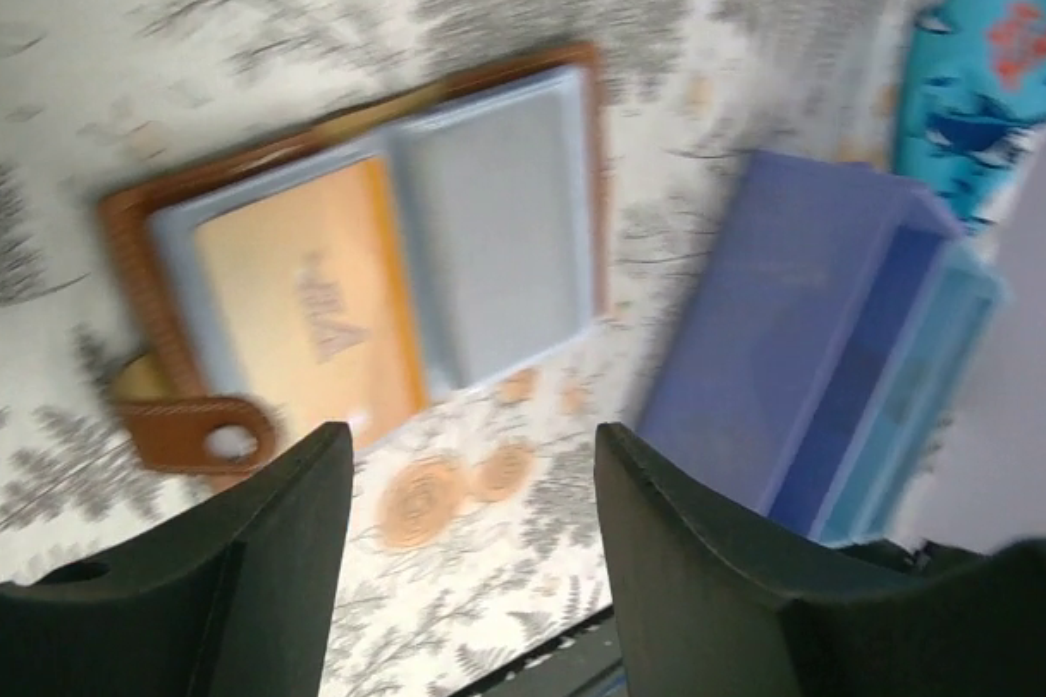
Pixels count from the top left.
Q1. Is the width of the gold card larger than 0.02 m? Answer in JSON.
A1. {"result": true}

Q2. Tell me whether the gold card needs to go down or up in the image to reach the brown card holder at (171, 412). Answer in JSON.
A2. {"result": "down"}

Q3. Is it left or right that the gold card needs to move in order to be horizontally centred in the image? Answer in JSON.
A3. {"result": "right"}

